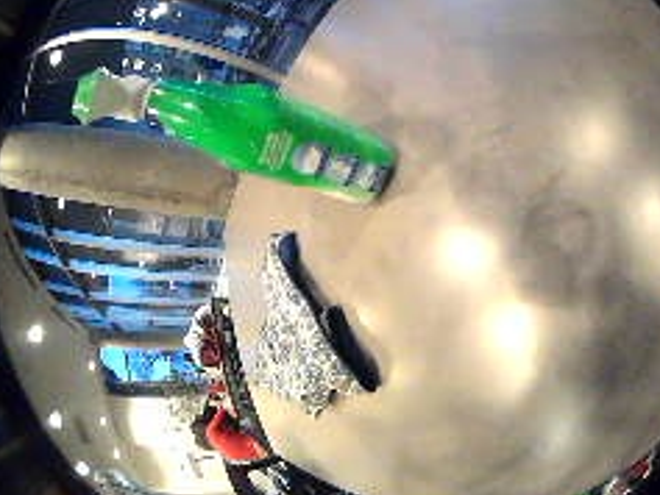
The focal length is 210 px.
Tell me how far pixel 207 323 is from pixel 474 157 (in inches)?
81.76

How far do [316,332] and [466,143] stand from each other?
0.788 feet

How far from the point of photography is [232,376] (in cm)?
136.8

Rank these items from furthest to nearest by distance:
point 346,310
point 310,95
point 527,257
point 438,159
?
point 310,95 → point 346,310 → point 438,159 → point 527,257

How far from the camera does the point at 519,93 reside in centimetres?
8.9

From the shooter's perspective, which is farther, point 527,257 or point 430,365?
point 430,365

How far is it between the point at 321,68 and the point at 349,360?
49.9cm

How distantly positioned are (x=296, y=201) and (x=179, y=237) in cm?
344.8

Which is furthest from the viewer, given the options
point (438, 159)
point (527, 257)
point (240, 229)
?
point (240, 229)

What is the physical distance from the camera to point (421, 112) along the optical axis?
162 millimetres

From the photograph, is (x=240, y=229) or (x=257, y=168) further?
(x=240, y=229)

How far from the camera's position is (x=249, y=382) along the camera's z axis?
61.9cm

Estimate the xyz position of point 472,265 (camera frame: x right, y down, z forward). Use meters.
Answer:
(0.100, 0.015, 0.129)

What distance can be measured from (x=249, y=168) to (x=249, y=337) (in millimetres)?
575

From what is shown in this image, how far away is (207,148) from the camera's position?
0.396ft

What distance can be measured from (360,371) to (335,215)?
188 millimetres

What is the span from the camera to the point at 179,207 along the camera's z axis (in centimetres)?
141.3

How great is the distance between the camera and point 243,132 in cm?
11.1

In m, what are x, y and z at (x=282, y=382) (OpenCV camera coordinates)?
(-0.086, 0.228, 0.325)

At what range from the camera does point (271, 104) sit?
118 mm

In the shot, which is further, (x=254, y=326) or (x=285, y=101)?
(x=254, y=326)

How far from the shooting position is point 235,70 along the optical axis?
2.512m

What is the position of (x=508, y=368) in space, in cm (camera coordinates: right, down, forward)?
(11.6, 8.9, 10.0)
